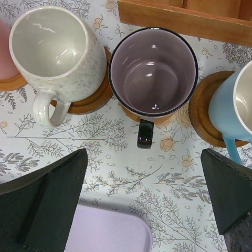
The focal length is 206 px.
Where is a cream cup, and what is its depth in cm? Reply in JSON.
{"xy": [54, 44], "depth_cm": 25.2}
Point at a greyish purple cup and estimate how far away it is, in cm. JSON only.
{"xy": [153, 71], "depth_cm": 28.2}
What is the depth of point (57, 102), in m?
0.254
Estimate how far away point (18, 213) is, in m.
0.070
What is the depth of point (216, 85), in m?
0.287
